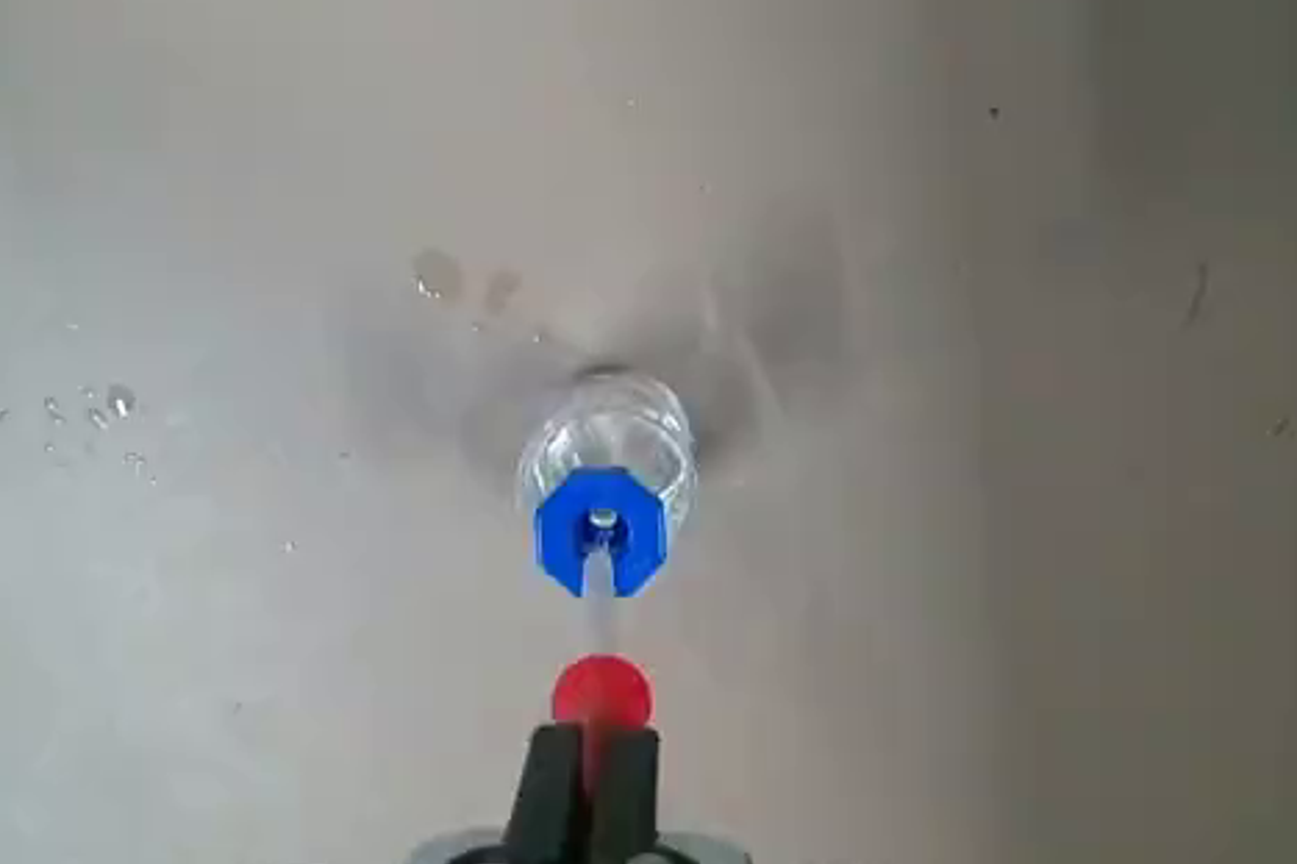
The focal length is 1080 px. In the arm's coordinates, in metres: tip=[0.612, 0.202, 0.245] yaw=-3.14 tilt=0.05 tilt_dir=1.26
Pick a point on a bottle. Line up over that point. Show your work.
Bottle: at (604, 482)
Spot straight below the gripper: (636, 525)
Gap right in the picture ≈ -0.009 m
Gap up in the picture ≈ 0.012 m
Picture right, in the arm's axes = (cos(yaw), sin(yaw)) = (cos(-3.14), sin(-3.14)) = (-1.000, -0.002)
Picture up, in the arm's axes = (-sin(yaw), cos(yaw)) = (0.002, -1.000)
Move = gap right * picture right + gap up * picture up = -0.009 * (-1.000, -0.002) + 0.012 * (0.002, -1.000) = (0.009, -0.012) m
Goal = tip + move = (0.612, 0.202) + (0.009, -0.012) = (0.621, 0.190) m
Distance to move = sqrt(0.009^2 + (-0.012)^2) = 0.015 m
Already lined up (within 0.02 m)? 0.015 < 0.02, so yes
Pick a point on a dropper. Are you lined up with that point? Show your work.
Dropper: at (601, 695)
Spot straight below the gripper: (636, 525)
Gap right in the picture ≈ 0.000 m
Gap up in the picture ≈ 0.008 m, ignoring height (the point only appears below the landing spot because of the viewpoint)
Picture right, in the arm's axes = (cos(yaw), sin(yaw)) = (cos(-3.14), sin(-3.14)) = (-1.000, -0.002)
Picture up, in the arm's axes = (-sin(yaw), cos(yaw)) = (0.002, -1.000)
Move = gap right * picture right + gap up * picture up = 0.000 * (-1.000, -0.002) + 0.008 * (0.002, -1.000) = (0.000, -0.008) m
Goal = tip + move = (0.612, 0.202) + (0.000, -0.008) = (0.612, 0.194) m
Distance to move = sqrt(0.000^2 + (-0.008)^2) = 0.008 m
Lined up (within 0.02 m)? 0.008 < 0.02, so yes
